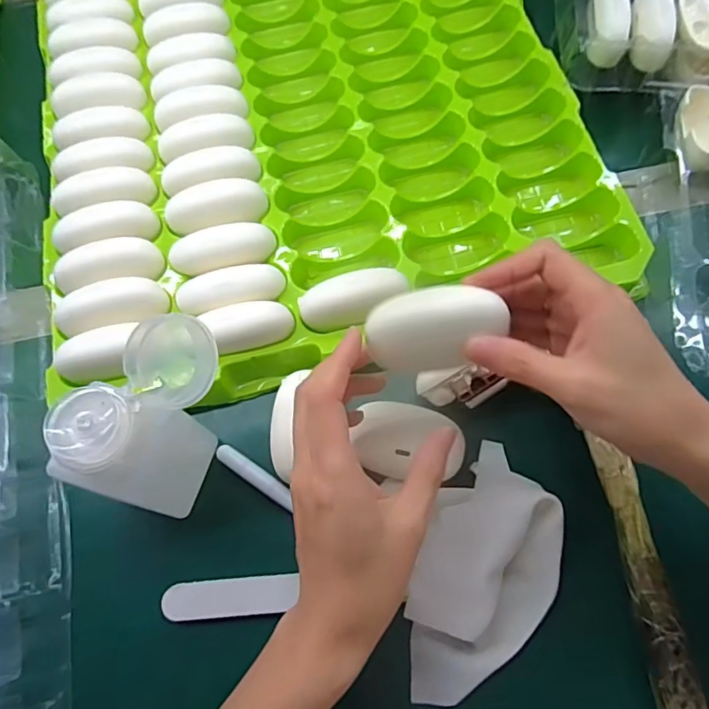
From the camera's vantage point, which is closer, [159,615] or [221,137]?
[159,615]

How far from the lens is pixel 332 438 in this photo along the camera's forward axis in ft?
0.754

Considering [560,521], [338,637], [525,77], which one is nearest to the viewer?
[338,637]

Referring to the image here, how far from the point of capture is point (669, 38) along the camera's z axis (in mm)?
372

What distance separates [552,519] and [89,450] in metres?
0.234

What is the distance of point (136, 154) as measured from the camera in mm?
371

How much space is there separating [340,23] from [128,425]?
0.376 m

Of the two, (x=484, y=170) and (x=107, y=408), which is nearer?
(x=107, y=408)

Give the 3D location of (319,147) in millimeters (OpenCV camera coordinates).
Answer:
(-27, -162, 411)

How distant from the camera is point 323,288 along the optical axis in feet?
1.068

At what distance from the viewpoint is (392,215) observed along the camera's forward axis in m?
0.362

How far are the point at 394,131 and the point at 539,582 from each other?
33.1 cm

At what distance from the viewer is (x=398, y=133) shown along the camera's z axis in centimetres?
40.9

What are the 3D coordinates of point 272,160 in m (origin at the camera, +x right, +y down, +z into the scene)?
(-0.060, -0.141, 0.381)

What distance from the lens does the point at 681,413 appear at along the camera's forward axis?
0.224 meters

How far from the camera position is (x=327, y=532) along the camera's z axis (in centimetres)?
22.5

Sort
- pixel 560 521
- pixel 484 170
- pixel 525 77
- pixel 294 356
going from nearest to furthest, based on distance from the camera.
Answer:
1. pixel 560 521
2. pixel 294 356
3. pixel 484 170
4. pixel 525 77

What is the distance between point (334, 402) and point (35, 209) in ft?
1.000

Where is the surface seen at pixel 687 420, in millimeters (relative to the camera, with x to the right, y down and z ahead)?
(142, 28, 223)

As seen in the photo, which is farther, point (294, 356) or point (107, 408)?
point (294, 356)

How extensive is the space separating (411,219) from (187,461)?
8.84 inches

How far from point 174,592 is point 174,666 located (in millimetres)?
40

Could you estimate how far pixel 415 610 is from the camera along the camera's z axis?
279 mm
